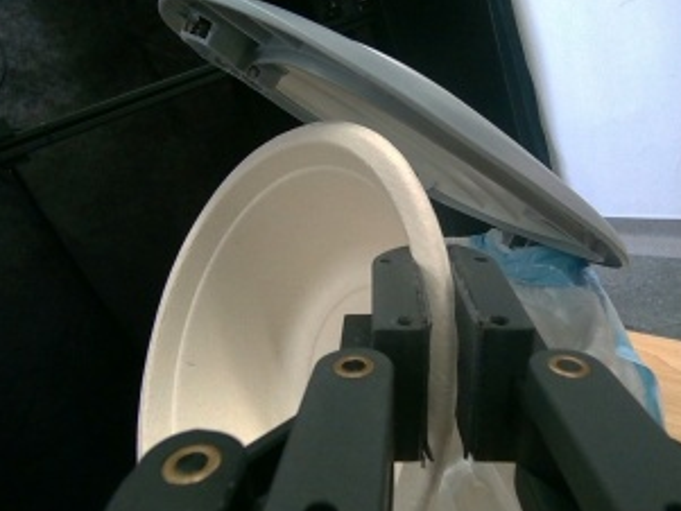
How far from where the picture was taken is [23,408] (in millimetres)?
1107

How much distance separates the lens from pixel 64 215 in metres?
1.123

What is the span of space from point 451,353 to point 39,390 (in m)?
1.264

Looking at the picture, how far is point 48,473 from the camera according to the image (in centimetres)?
114.4

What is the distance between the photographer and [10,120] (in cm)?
104.3

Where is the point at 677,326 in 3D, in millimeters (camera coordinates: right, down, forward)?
(969, 205, 1316)

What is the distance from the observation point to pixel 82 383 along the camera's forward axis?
117.1 centimetres

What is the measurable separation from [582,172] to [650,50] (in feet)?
1.591

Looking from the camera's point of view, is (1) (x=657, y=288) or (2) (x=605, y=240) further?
(1) (x=657, y=288)

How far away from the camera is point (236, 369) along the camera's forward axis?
205mm

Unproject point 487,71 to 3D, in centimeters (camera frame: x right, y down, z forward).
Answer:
(42.8, -53.5, 139.0)

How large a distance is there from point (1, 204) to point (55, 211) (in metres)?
0.093

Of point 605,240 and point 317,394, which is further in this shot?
point 605,240

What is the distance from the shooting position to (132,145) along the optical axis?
118.3 centimetres

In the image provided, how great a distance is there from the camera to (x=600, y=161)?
171.6 cm

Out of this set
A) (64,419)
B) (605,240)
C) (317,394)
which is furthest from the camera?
(64,419)

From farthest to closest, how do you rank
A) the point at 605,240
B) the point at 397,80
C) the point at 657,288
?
the point at 657,288
the point at 605,240
the point at 397,80

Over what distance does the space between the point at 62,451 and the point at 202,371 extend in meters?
1.178

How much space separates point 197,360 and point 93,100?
110.8 cm

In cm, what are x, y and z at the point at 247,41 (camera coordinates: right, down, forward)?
(-3.3, -7.7, 18.1)

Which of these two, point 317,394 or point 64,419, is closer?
point 317,394

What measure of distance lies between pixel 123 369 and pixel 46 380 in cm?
15.4

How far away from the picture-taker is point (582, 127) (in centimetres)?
170.2
